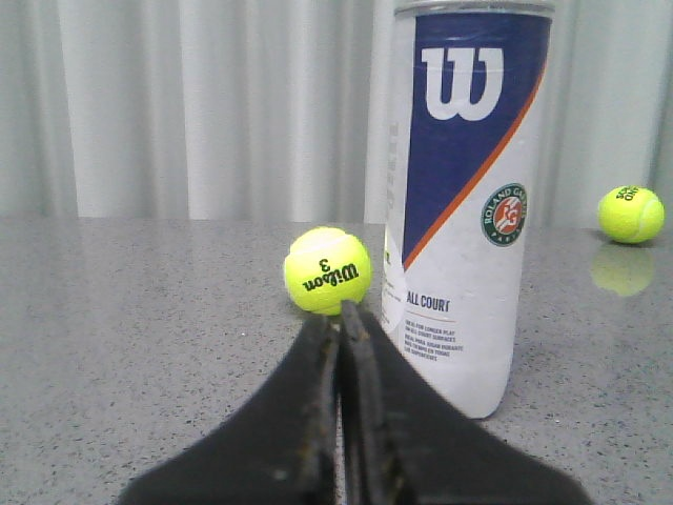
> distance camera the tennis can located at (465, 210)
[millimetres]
I'd say 241 mm.
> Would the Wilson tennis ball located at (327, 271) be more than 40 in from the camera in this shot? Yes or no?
No
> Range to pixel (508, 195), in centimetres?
Pixel (508, 195) sits about 24.1 cm away.
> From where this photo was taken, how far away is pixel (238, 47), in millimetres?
Roughly 647 mm from the viewpoint.
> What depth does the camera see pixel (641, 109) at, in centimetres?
Roughly 63.5 cm.
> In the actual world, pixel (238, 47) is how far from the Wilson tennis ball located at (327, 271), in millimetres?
It's about 393 mm.
